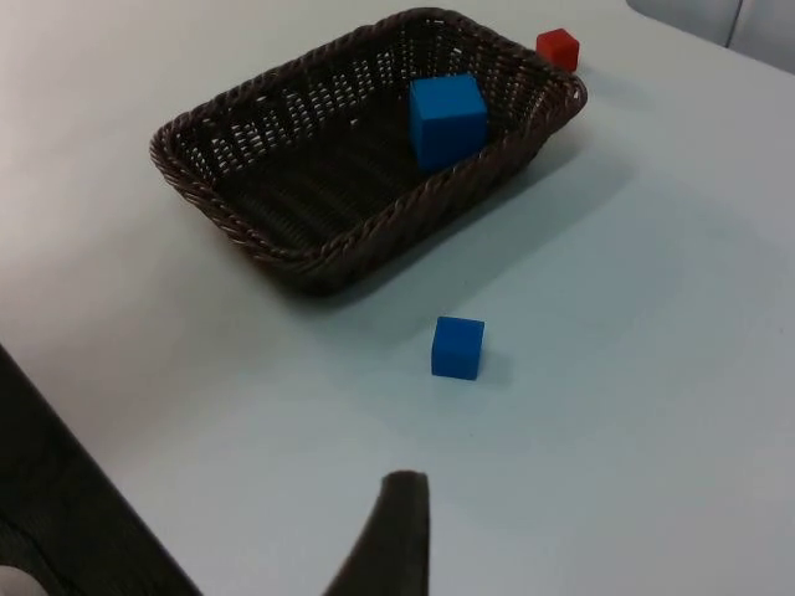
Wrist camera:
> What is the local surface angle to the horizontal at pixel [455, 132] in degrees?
88
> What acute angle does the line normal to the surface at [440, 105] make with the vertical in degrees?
2
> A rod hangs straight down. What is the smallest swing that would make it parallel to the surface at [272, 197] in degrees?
89
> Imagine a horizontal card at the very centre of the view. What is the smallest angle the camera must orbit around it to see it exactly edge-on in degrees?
47
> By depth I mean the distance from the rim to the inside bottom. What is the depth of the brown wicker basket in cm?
5.9
